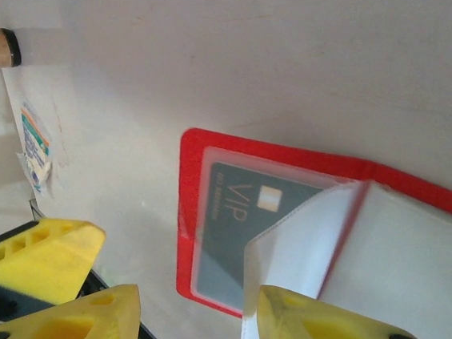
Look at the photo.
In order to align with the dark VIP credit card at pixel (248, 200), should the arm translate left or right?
Going by the photo, right.
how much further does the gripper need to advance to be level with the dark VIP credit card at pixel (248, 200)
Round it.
Roughly 5 centimeters ahead of the tips.
